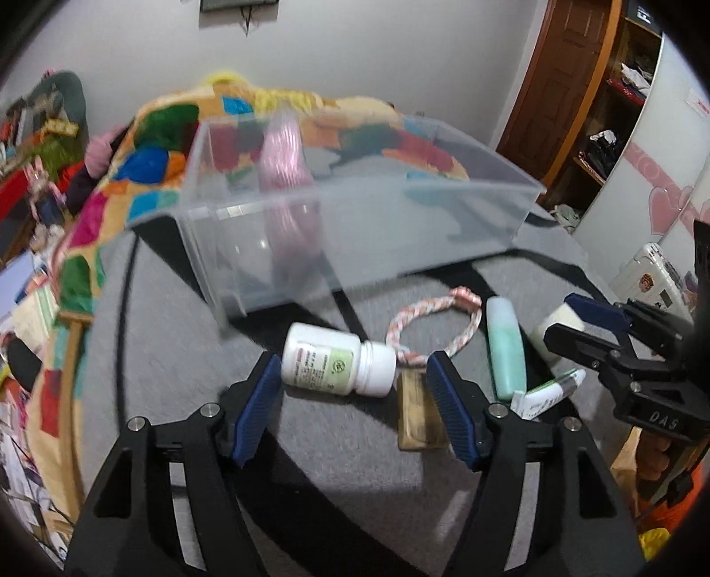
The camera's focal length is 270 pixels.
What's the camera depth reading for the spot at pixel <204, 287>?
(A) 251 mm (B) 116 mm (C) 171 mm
(B) 116 mm

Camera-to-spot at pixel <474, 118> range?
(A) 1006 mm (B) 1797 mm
(B) 1797 mm

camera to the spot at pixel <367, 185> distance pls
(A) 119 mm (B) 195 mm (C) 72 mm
(A) 119 mm

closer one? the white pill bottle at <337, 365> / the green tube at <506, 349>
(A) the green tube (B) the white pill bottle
(B) the white pill bottle

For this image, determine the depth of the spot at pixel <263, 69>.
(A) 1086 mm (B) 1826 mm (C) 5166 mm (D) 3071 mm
(A) 1086 mm

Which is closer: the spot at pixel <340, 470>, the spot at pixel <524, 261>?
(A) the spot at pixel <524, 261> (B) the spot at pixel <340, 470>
(B) the spot at pixel <340, 470>

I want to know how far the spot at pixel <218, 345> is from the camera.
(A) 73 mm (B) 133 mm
(B) 133 mm

